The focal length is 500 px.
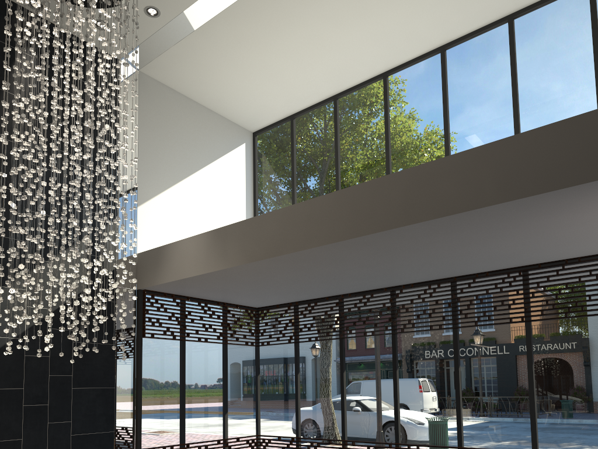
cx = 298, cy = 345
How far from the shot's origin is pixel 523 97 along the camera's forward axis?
6.03 m

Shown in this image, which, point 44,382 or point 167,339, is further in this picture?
point 167,339

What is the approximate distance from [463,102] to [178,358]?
16.9 feet

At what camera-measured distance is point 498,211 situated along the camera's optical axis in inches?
158

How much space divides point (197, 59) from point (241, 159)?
6.25ft

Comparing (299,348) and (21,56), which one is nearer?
(21,56)

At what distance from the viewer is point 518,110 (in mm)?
6055

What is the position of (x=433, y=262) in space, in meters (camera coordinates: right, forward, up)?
(1.51, 5.63, 0.93)

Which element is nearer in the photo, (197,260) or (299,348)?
(197,260)

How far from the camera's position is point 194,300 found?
24.7 feet

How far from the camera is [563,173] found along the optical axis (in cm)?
357

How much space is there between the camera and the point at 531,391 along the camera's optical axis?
5.77 metres

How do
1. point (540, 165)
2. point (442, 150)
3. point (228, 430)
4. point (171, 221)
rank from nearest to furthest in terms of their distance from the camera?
point (540, 165) → point (442, 150) → point (171, 221) → point (228, 430)

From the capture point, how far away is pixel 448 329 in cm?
643

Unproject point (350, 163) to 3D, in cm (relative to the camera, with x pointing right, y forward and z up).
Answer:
(77, 757, 273)

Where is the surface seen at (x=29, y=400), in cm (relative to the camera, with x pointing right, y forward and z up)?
(-303, 567, -62)

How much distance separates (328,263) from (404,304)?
1645mm

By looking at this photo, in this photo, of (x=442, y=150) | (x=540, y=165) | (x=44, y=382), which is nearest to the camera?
(x=540, y=165)

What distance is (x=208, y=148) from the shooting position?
804cm

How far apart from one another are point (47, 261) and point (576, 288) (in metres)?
6.04

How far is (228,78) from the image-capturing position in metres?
7.32

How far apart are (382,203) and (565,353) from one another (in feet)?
9.25

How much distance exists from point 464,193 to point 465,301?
2455 mm
